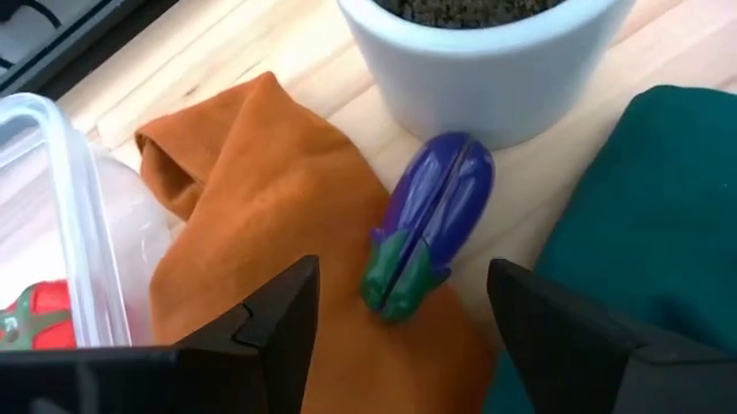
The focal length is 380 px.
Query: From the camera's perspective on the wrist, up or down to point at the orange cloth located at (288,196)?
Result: up
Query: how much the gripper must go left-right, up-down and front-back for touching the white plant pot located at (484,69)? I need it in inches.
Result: 0.9 right / 2.2 up / 0.7 forward
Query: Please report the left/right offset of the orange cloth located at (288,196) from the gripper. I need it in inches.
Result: 1.5 left
